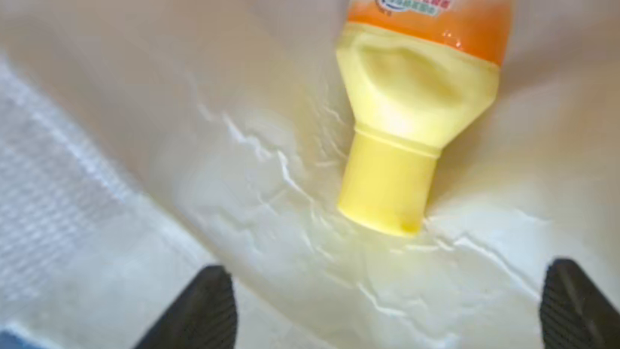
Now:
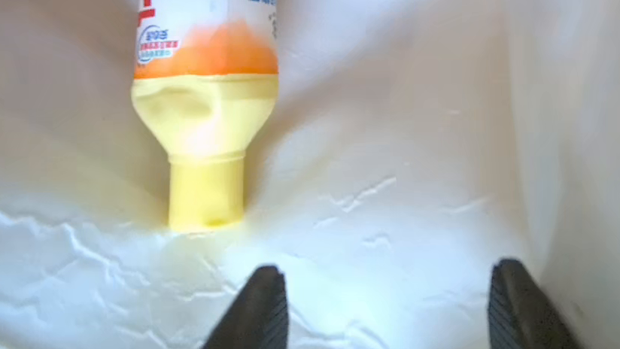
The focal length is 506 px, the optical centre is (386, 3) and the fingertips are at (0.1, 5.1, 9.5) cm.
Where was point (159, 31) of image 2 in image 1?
out of view
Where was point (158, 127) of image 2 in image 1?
[371, 89]
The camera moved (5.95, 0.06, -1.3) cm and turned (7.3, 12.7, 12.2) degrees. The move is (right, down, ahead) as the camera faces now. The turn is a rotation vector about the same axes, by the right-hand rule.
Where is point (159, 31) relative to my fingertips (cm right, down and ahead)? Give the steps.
Same point in image 1: out of view, so can't triangulate
Depth ≈ 18.8 cm
Right of the camera = (x - centre x) × depth / focal length = (159 - 386) × 18.8 / 506 = -8.4 cm
Down from the camera = (y - centre y) × depth / focal length = (31 - 3) × 18.8 / 506 = 1.0 cm
From the fingertips = (right, down, depth) - fingertips = (-8.4, 1.0, 18.8) - (0.1, 5.1, 9.5) = (-8.5, -4.1, 9.3) cm
Would the fingertips close on that exact spot? no
